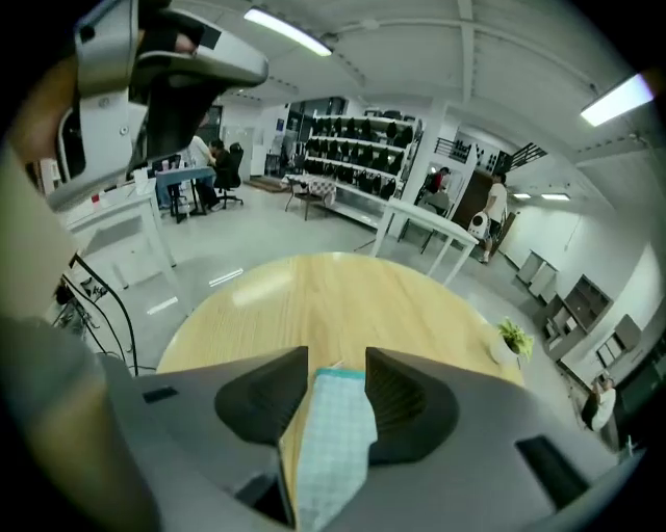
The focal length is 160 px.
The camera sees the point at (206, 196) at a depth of 81.8 inches.
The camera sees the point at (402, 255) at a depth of 92.9 inches.
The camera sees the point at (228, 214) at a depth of 91.2 inches.
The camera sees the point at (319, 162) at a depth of 109.4 inches.
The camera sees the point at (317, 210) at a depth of 126.5 inches.
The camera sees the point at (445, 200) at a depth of 96.0 inches.
